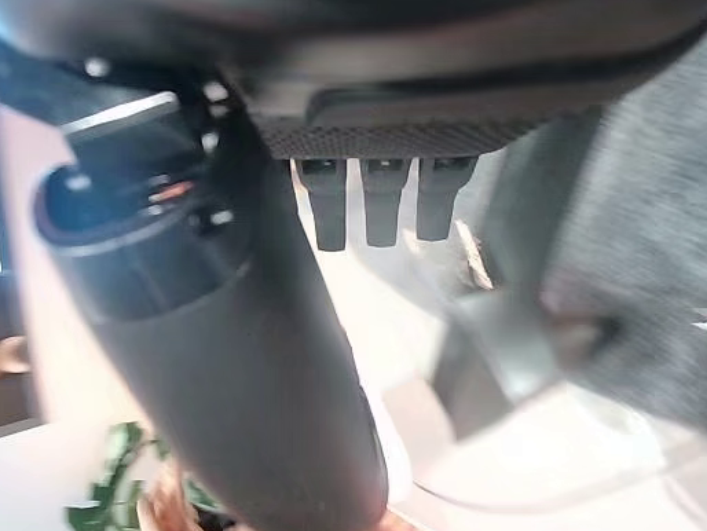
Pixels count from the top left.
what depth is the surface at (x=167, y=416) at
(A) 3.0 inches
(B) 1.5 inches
A
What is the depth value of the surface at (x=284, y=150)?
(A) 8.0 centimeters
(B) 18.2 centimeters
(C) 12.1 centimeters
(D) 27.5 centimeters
A
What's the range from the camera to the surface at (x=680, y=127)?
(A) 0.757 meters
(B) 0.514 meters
B
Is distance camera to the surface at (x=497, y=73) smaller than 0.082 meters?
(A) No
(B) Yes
B
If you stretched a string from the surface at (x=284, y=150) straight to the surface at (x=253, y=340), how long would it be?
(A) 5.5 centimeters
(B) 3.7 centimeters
B
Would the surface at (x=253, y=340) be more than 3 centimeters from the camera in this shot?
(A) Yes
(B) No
A
